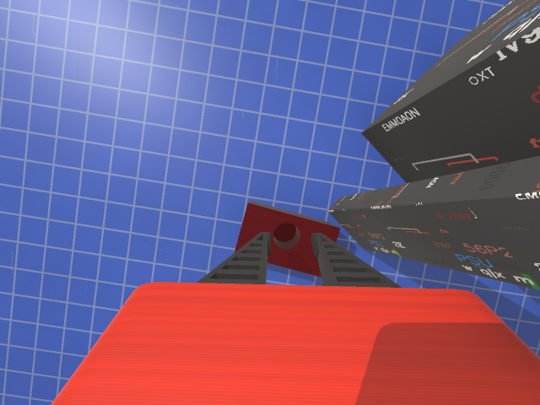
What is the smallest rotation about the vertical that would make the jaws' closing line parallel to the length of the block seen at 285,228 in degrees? About 15 deg.
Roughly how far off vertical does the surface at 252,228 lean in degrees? About 90 deg.
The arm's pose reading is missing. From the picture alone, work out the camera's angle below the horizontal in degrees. About 86 deg.
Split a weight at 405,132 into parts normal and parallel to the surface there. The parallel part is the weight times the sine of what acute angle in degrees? About 90 deg.
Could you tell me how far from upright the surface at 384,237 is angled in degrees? About 11 deg.
